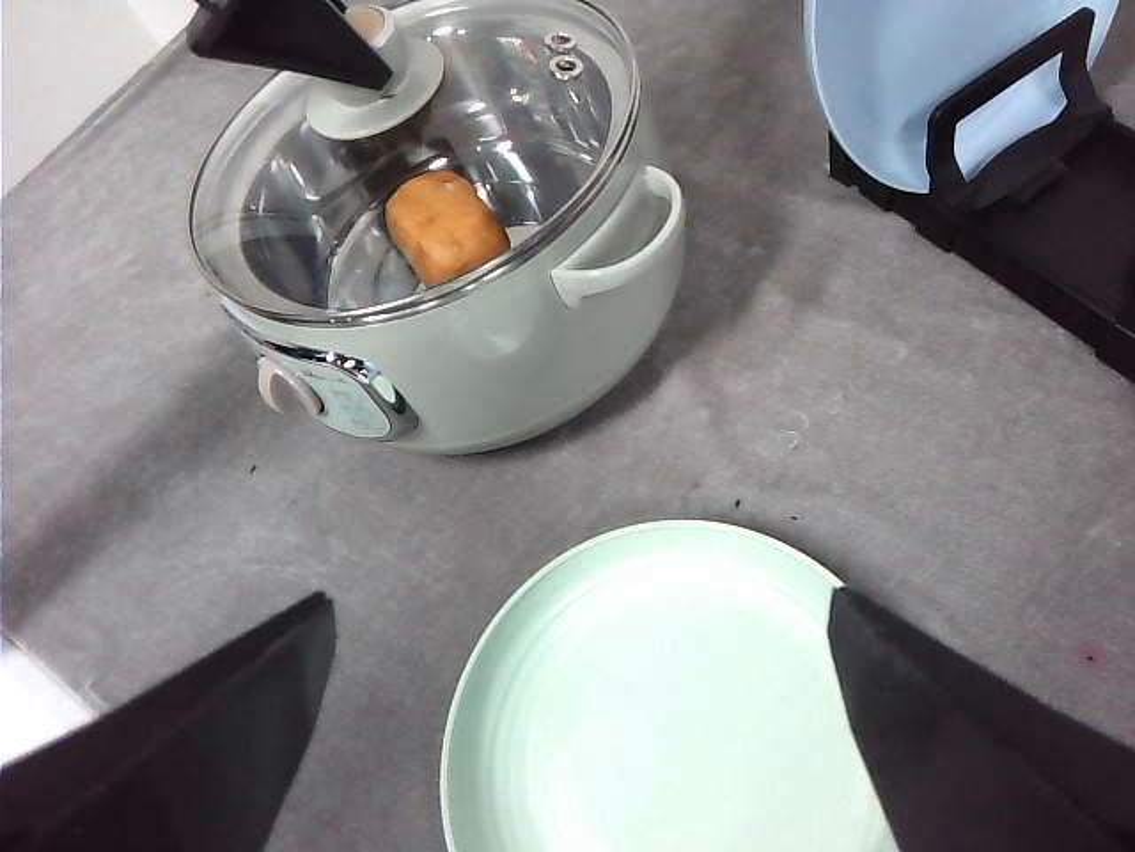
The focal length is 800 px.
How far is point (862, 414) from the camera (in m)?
0.409
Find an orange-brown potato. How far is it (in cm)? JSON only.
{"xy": [438, 222], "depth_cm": 42.4}
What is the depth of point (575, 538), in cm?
41.5
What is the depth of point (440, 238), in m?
0.421
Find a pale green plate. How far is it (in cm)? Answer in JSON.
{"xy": [648, 702], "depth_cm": 35.5}
